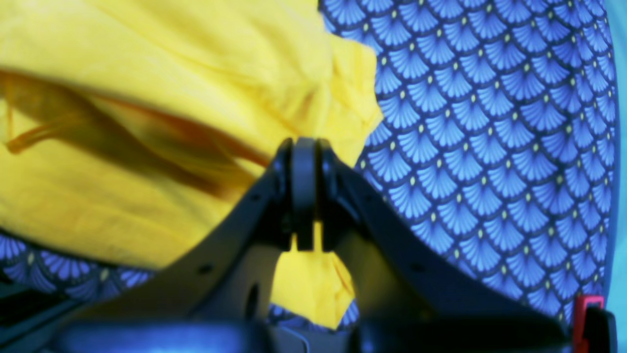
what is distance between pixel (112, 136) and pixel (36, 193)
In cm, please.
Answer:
4.7 cm
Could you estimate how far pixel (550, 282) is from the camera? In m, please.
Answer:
0.204 m
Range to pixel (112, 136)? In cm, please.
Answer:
14.8 cm
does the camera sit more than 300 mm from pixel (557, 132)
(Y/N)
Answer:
N
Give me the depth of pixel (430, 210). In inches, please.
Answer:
7.5 in
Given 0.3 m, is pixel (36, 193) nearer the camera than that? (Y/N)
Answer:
Y
